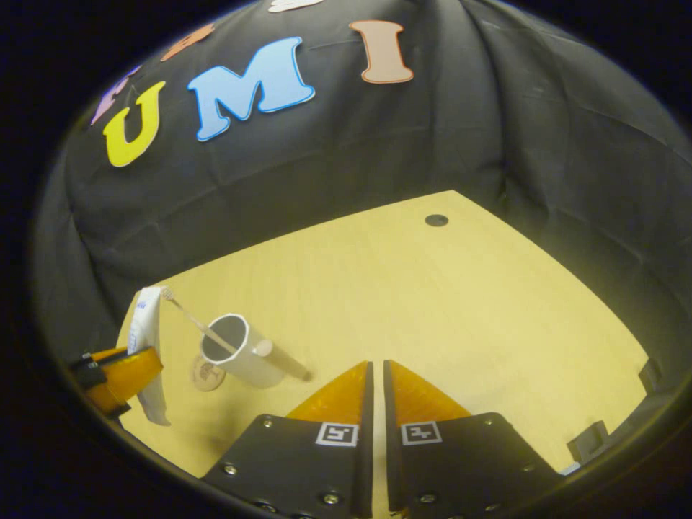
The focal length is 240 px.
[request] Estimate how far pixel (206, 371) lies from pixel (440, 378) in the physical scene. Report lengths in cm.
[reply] 37.9 cm
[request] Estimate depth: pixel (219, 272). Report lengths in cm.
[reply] 55.9 cm
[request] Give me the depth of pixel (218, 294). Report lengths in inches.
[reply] 19.0 in
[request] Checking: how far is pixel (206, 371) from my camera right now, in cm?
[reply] 30.7 cm
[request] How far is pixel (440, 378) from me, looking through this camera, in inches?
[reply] 9.3 in
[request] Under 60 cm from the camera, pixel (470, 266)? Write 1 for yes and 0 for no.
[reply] 1
